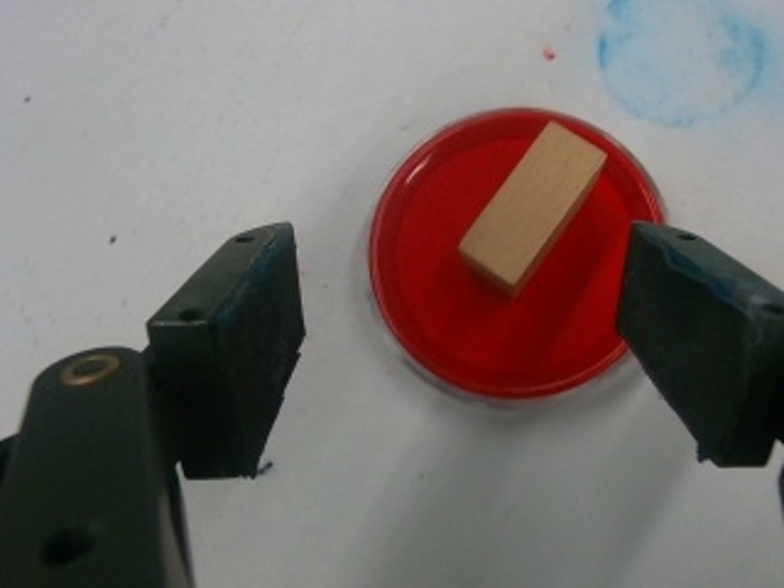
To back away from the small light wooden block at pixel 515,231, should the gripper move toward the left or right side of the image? left
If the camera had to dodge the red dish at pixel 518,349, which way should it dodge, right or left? left
